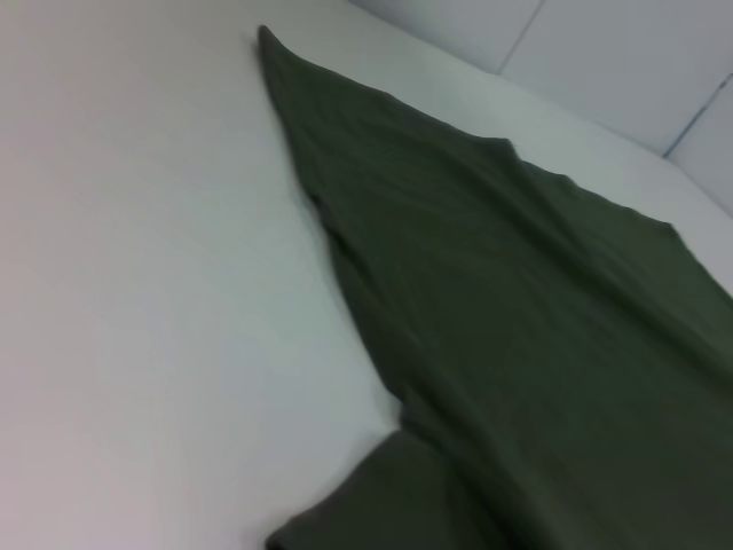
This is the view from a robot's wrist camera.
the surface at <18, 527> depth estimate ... 7.1 inches.
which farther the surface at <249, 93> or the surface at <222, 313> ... The surface at <249, 93>.
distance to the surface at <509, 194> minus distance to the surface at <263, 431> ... 13.3 inches.
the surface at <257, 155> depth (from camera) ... 16.5 inches.
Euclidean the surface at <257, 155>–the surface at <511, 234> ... 8.2 inches.
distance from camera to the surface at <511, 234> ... 20.6 inches.
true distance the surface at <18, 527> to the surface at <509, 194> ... 18.8 inches.
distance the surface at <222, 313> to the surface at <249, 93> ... 9.8 inches.
